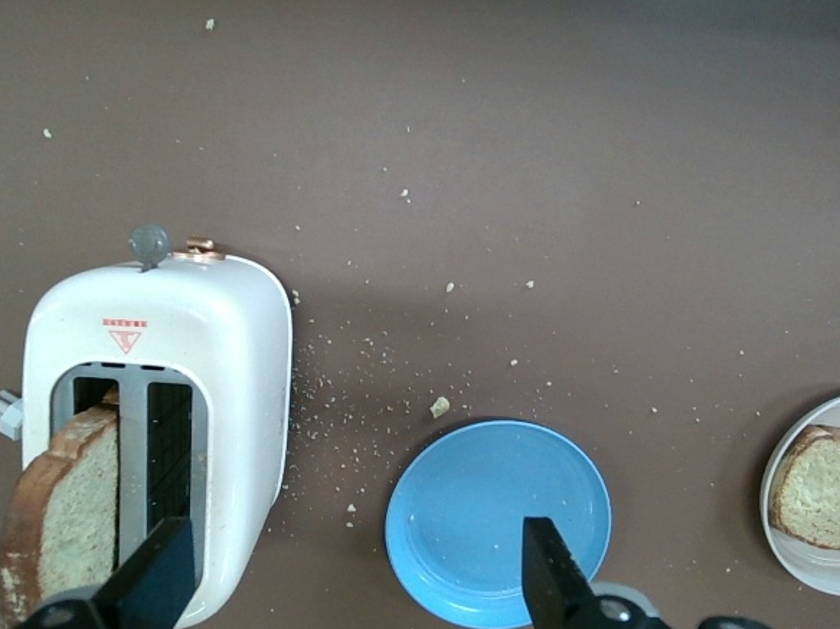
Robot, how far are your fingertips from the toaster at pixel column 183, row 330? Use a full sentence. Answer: Distance from the claw tips to the toaster at pixel column 183, row 330 is estimated at 18.8 centimetres.
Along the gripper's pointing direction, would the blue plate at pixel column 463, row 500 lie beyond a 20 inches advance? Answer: no
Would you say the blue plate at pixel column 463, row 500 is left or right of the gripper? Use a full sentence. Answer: The blue plate at pixel column 463, row 500 is positioned to the gripper's right.
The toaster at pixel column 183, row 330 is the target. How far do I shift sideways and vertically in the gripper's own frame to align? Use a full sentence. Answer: To line the gripper up with the toaster at pixel column 183, row 330 in its own frame, it should move 10.7 centimetres to the left and 4.3 centimetres up.
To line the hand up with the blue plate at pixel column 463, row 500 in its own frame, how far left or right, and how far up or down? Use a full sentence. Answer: The in-plane displacement from the gripper axis to the blue plate at pixel column 463, row 500 amounts to 7.0 centimetres to the right and 12.9 centimetres down.
